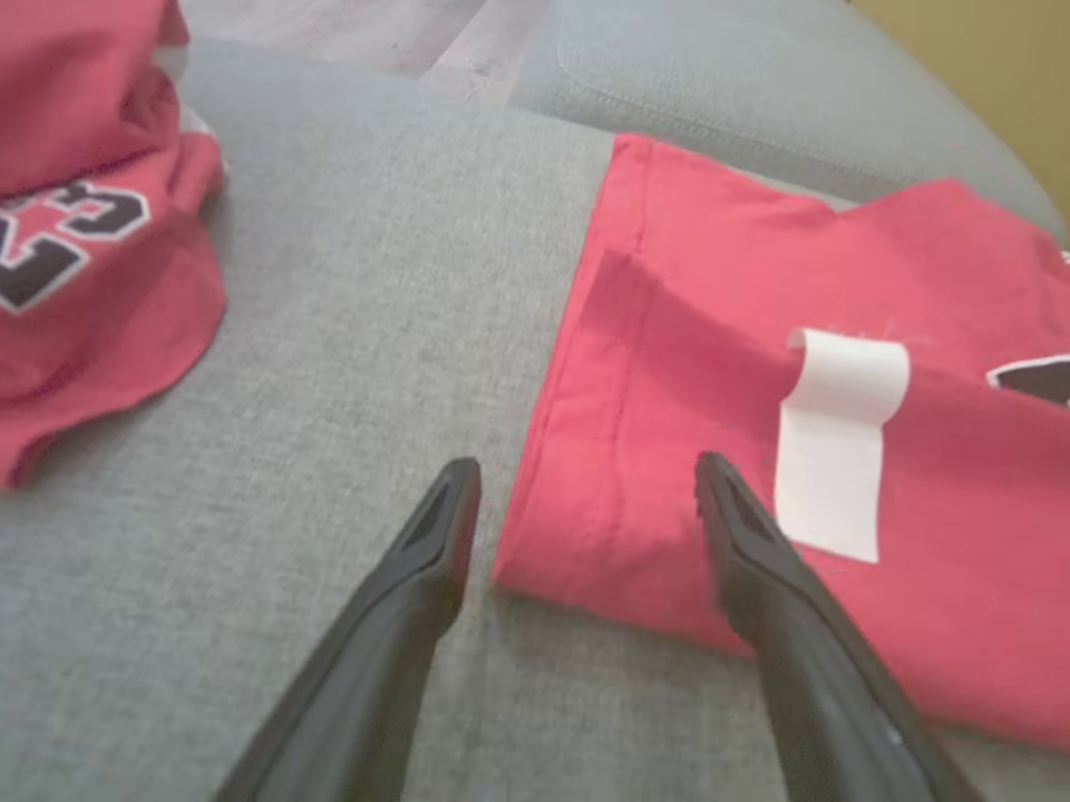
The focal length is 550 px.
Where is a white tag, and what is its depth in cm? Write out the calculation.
Pixel: (845, 399)
Endpoints: (819, 547), (852, 339)
Size in the image = √((852 − 819)² + (547 − 339)²) = 211 px
True size ≈ 4.8 cm
Depth = focal length × true size / size in the image = 550 × 4.8 / 211 = 12.5 cm
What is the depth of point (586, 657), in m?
0.103
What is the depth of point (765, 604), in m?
0.077
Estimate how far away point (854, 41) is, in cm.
64.9
